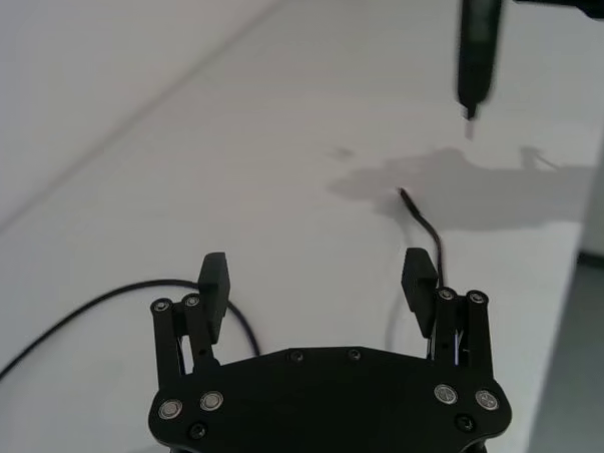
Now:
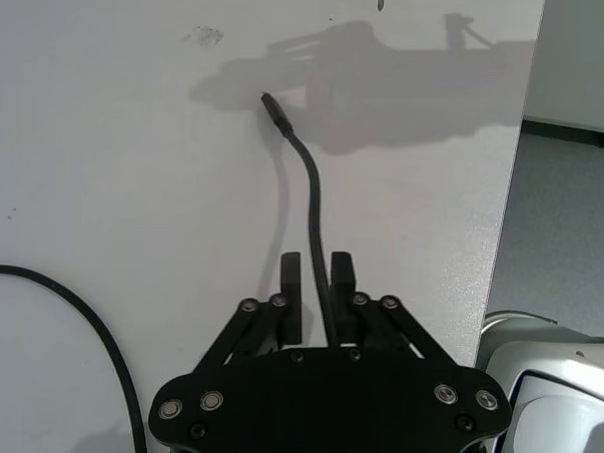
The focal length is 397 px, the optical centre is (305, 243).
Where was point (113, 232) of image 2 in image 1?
[266, 267]
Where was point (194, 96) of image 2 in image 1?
[332, 188]
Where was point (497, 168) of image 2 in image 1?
[561, 251]
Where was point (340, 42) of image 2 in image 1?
[439, 161]
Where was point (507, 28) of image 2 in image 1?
[571, 157]
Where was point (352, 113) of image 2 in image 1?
[445, 206]
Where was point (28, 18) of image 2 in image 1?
[228, 138]
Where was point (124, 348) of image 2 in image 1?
[265, 342]
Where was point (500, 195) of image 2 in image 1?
[563, 269]
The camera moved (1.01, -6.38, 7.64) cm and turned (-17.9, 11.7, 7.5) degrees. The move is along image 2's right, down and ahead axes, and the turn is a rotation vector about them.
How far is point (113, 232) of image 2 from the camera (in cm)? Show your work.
In image 1: (266, 267)
Lens distortion: small
Corrected for the turn = (266, 267) rotated by (17.9, -11.7, -7.5) degrees = (174, 150)
Parallax in y = 150 − 232 = -82 px
Pixels from centre = 150 − 243 = -93 px
Depth = (focal length × move down − pixels from centre × move ahead) / parallax = (397 × (-6.38) − (-93) × 7.64) / (-82) = (-2532.86 − (-710.52)) / (-82) = -1822.34 / (-82) = 22.2 cm
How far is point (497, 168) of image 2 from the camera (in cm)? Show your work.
In image 1: (561, 251)
Lens distortion: small
Corrected for the turn = (561, 251) rotated by (17.9, -11.7, -7.5) degrees = (459, 102)
Parallax in y = 102 − 168 = -66 px
Pixels from centre = 102 − 243 = -141 px
Depth = (focal length × move down − pixels from centre × move ahead) / parallax = (397 × (-6.38) − (-141) × 7.64) / (-66) = (-2532.86 − (-1077.24)) / (-66) = -1455.62 / (-66) = 22.1 cm
